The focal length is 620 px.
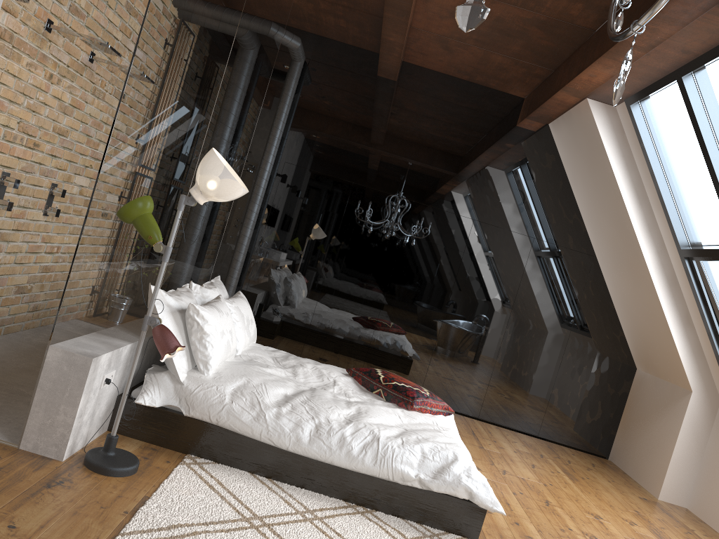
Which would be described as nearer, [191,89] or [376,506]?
[376,506]

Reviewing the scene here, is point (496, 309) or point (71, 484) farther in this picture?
point (496, 309)

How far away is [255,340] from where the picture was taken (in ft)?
16.0

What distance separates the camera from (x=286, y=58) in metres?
6.48

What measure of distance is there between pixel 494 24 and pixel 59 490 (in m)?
4.38

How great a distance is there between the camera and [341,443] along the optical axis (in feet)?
11.0

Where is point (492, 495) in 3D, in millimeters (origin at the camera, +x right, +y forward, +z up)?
(704, 3294, -1194)

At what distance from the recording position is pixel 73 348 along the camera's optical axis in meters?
2.90

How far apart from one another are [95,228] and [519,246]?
463 cm

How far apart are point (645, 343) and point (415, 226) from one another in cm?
255

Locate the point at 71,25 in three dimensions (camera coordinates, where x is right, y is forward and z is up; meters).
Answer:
(-1.92, 4.15, 1.63)

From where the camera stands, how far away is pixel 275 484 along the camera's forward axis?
3293mm

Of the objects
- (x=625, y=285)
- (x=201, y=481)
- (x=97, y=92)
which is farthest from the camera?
(x=625, y=285)

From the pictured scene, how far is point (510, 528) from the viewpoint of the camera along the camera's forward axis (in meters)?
3.71

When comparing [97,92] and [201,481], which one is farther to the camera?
[97,92]

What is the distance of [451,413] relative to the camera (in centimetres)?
436

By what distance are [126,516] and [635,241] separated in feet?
15.3

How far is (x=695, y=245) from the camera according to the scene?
5.08 meters

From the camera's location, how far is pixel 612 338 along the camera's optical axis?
6.56 metres

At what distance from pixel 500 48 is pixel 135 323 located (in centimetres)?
377

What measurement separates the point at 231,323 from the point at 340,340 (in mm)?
2720

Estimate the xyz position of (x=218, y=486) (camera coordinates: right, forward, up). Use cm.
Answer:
(-69, 306, -107)

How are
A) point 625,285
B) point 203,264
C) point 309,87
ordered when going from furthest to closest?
point 309,87
point 625,285
point 203,264
